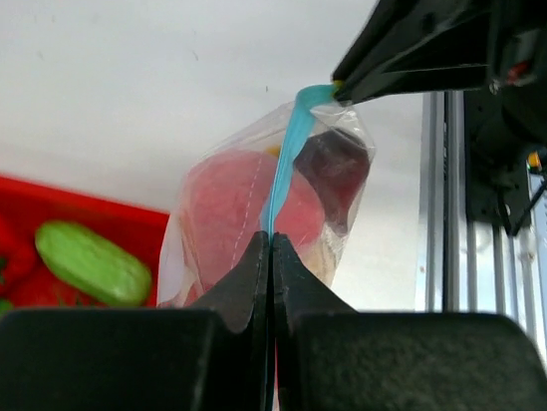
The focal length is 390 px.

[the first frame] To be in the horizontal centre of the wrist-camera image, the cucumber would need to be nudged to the right.
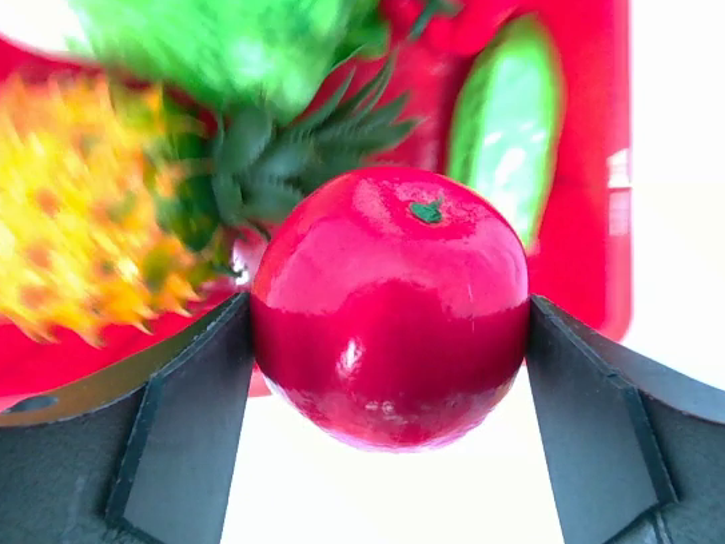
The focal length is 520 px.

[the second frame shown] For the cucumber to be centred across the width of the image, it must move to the left.
